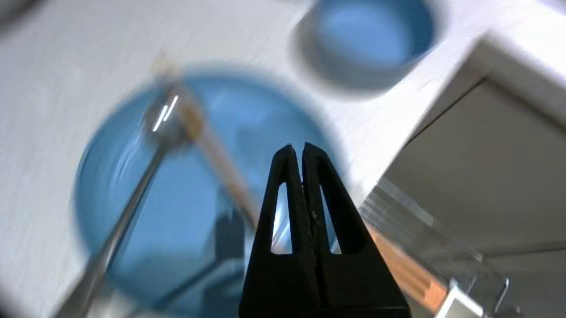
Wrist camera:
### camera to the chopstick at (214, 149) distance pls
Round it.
I'd say 28 cm.

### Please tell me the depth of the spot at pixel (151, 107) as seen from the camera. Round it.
I'd say 28 cm.

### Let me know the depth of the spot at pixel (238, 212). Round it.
About 26 cm from the camera.

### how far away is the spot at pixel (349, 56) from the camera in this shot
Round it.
It's about 30 cm away.

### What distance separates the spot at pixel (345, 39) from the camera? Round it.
32 cm, roughly.

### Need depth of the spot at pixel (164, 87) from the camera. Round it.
Approximately 29 cm.

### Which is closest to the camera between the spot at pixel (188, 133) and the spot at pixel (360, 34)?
The spot at pixel (188, 133) is the nearer one.

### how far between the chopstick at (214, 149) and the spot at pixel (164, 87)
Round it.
Roughly 8 cm in a straight line.

